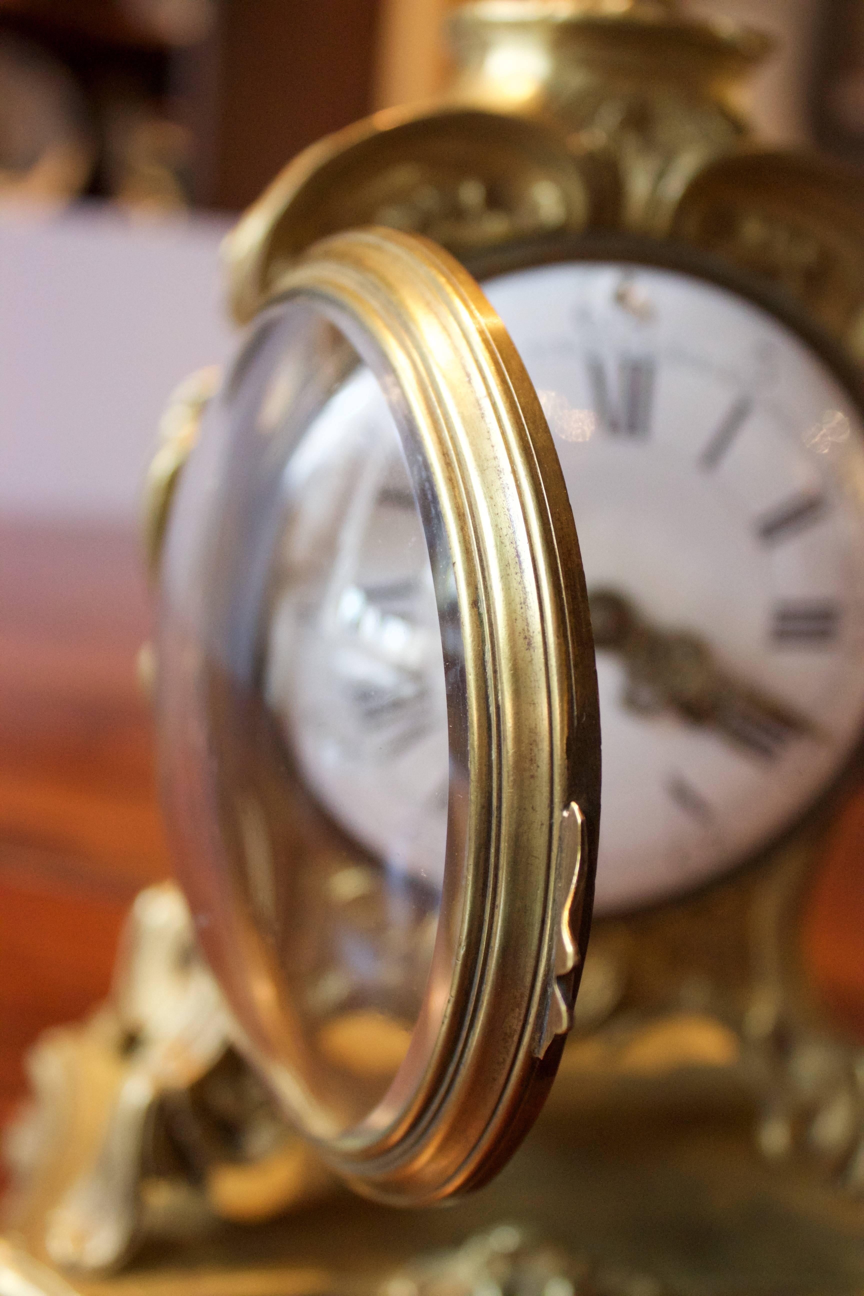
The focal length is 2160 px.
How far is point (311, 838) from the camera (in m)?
0.301
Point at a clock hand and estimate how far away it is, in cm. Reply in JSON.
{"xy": [688, 679], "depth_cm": 32.6}
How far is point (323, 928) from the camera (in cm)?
29.6
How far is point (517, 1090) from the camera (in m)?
0.243
